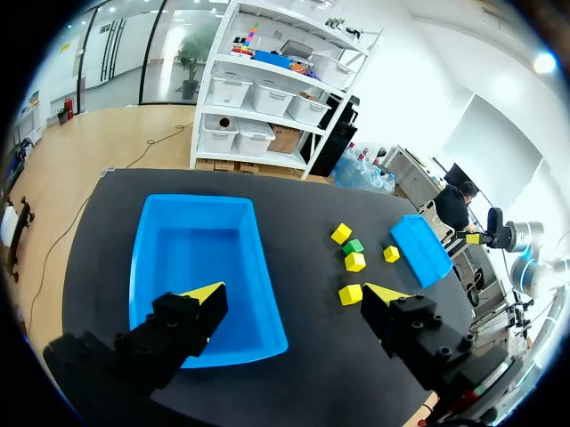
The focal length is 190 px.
Query: Is the spot at pixel [160, 246] located more distant from the camera compared to the spot at pixel [183, 167]?
1: Yes 2: No
Result: 2
Query: So how far is the spot at pixel [239, 147] from the spot at pixel [278, 128]?
1: 24 cm 2: 40 cm
Result: 2
Query: Is the distance from the camera to the spot at pixel [239, 147] smaller than the distance from the camera to the spot at pixel [290, 266]?
1: No 2: Yes
Result: 1
Query: Tell me the distance from the viewpoint to the spot at pixel [278, 128].
1: 266 cm 2: 449 cm 3: 157 cm 4: 760 cm
Result: 3
Query: The spot at pixel [296, 246] to the spot at pixel [183, 167], how far?
1: 148 cm 2: 208 cm 3: 292 cm
Result: 1
Query: The spot at pixel [361, 119] is how far from the camera?
1: 93 cm 2: 949 cm 3: 437 cm 4: 201 cm
Result: 4
